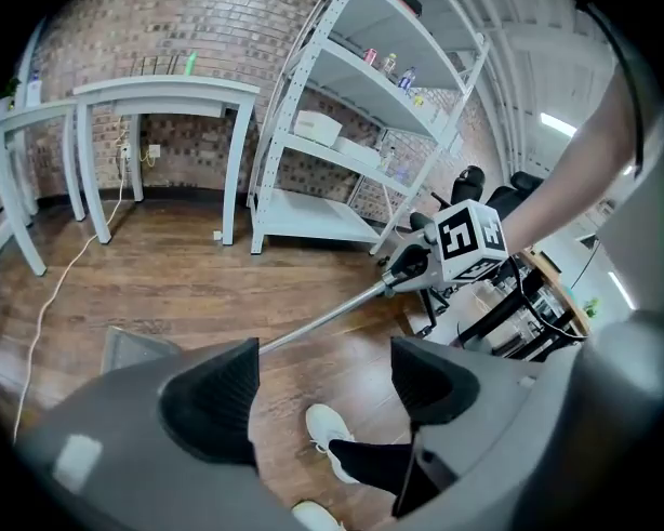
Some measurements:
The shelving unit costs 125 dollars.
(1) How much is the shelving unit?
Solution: 125 dollars
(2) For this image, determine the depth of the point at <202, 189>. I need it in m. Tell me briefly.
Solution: Close to 0.960 metres.
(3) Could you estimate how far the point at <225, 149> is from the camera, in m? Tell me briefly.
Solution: That's 0.853 metres.
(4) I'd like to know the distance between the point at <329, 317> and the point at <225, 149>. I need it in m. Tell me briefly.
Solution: About 1.276 metres, straight-line.
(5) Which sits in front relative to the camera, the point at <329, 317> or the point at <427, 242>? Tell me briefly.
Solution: The point at <427, 242> is closest.
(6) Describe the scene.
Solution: A wide-angle view shows a room with a wooden floor, a brick-patterned wall, pale tables and a tall shelving unit. A person's arm reaches in from the right with a device attached to a cube, and a thin metal rod extends from it. Two dark gripper fingers are in the foreground, with white shoes visible below.
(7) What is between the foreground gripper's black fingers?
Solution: The foreground gripper's fingers are open and don't appear to be holding anything.
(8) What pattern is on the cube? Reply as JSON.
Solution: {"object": "cube", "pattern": "black and white square marker"}
